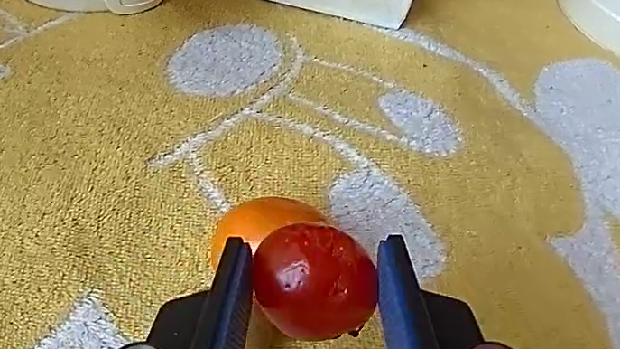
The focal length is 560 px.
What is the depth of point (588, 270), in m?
0.215
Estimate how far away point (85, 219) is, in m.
0.185
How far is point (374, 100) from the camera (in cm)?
26.6
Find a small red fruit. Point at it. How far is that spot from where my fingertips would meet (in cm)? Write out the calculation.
Where the fingertips would meet: pixel (313, 255), depth ≈ 13.1 cm
Small red fruit: pixel (317, 287), depth ≈ 11.9 cm
Ahead = object depth − fingertip depth = 11.9 − 13.1 = -1.2 cm
Right of the fingertips ≈ 0.1 cm
Down from the fingertips ≈ 0.5 cm
Straight-line distance = √(ahead² + right² + down²) = √((-1.2)² + 0.1² + 0.5²) = 1.3 cm
